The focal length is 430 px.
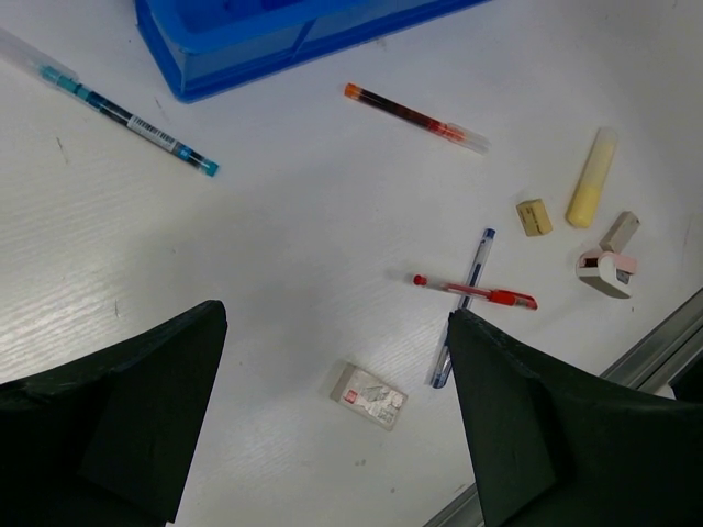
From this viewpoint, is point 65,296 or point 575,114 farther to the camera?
point 575,114

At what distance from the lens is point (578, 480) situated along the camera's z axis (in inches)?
2.52

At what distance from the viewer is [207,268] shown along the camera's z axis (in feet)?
0.962

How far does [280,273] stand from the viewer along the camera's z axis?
12.37 inches

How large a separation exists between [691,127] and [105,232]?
0.646 meters

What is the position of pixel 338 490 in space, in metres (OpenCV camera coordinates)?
(-0.010, 0.172, 0.331)

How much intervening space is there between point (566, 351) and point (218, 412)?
0.339 meters

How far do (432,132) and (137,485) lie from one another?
0.341 metres

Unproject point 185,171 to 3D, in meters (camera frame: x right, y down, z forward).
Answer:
(-0.112, -0.064, 0.288)

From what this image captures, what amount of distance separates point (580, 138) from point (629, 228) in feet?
0.364

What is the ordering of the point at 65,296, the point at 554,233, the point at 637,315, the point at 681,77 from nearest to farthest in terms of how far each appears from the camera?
the point at 65,296 → the point at 554,233 → the point at 637,315 → the point at 681,77

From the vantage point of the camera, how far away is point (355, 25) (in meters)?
0.311

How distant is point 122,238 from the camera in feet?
0.894

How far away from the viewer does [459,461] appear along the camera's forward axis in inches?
14.89

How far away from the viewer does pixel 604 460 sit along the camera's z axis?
0.057m

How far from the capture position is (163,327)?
0.385 ft

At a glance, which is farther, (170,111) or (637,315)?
(637,315)
